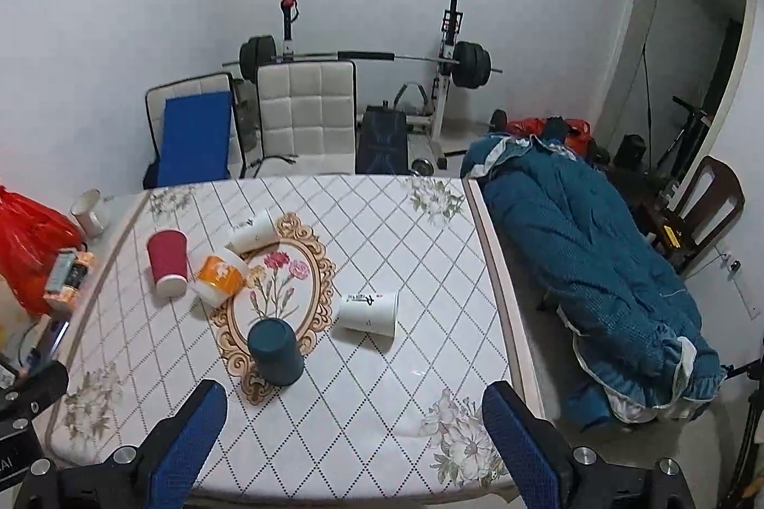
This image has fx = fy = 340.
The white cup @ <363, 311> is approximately 6.0 cm in width.
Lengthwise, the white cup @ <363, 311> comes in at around 8.9 cm.
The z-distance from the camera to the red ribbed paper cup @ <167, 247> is 56.9 cm.
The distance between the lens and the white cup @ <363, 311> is 51.4 cm.
